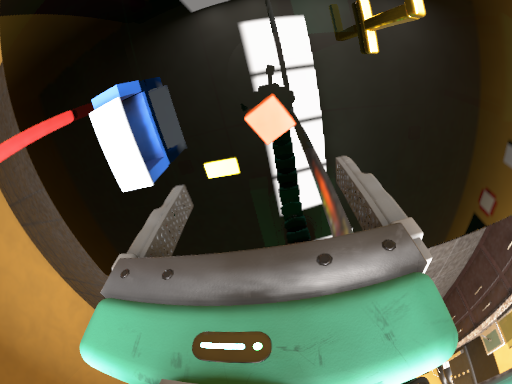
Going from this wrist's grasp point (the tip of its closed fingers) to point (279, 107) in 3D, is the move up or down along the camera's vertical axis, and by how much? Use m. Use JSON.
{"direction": "up", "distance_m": 0.112}

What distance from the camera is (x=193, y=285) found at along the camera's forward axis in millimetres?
58

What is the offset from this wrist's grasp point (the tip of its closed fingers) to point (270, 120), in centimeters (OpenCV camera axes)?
(1.8, -9.5, 14.0)

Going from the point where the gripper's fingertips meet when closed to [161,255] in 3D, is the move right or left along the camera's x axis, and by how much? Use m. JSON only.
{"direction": "left", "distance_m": 0.056}

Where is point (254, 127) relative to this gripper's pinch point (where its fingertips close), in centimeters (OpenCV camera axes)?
(-0.5, -8.7, 14.7)

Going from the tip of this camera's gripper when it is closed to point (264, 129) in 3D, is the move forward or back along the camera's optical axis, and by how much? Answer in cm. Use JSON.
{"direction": "forward", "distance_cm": 14.8}

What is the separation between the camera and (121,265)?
71 millimetres

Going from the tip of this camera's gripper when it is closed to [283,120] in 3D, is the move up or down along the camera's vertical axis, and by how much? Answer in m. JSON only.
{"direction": "up", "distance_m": 0.095}

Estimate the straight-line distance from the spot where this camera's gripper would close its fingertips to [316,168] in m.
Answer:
0.150

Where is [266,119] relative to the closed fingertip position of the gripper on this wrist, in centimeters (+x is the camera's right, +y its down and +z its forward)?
(1.2, -9.7, 14.0)

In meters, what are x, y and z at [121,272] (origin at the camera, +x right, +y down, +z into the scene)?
(-0.052, 0.031, 0.067)

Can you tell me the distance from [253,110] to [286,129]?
0.180 ft

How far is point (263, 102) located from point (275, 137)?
5.5cm

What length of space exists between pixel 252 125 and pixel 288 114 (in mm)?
54

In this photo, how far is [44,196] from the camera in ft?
4.933

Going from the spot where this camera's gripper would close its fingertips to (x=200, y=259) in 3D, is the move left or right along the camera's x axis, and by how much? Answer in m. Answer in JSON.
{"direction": "left", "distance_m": 0.021}

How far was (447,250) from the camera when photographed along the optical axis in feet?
5.055

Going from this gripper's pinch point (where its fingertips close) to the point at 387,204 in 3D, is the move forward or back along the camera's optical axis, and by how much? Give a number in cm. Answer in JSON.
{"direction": "back", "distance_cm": 6.6}

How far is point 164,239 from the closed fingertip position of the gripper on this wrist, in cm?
7.6

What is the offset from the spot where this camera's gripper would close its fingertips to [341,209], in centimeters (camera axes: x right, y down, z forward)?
(8.1, 2.4, 4.5)
